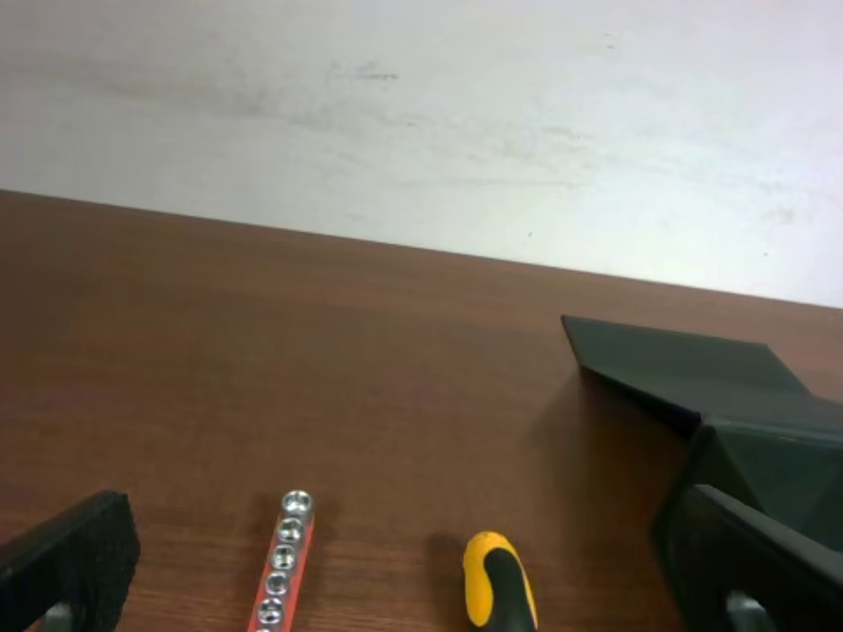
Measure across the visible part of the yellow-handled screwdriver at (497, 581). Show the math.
Actual span ≈ 2.7 cm
Opposite edges: (466, 584), (528, 580)
Span in the image = √((528 − 466)² + (584 − 580)²) = 62 px
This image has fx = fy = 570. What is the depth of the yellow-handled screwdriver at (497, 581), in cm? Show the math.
Depth = focal length × actual span / span in the image = 570 × 2.7 / 62 = 24.8 cm
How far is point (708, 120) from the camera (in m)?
0.564
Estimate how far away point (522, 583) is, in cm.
25.0
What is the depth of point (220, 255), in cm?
54.2
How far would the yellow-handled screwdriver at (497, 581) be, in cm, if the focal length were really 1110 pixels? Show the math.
Depth = focal length × actual span / span in the image = 1110 × 2.7 / 62 = 48.3 cm
